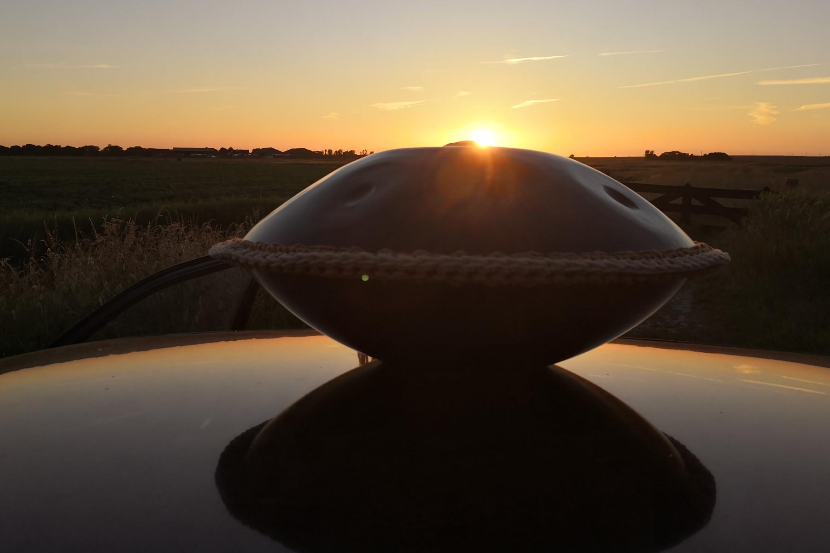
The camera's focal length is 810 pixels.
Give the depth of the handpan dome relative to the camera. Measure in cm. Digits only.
81.3

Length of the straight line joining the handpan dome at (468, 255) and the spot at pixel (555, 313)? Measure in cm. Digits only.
12.1

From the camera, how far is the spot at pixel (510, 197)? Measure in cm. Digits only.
87.5

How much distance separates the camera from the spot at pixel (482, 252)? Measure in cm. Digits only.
82.2

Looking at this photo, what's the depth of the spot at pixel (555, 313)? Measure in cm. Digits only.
85.4

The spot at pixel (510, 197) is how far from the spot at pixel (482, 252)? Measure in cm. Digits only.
8.4

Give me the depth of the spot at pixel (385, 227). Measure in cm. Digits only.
85.1

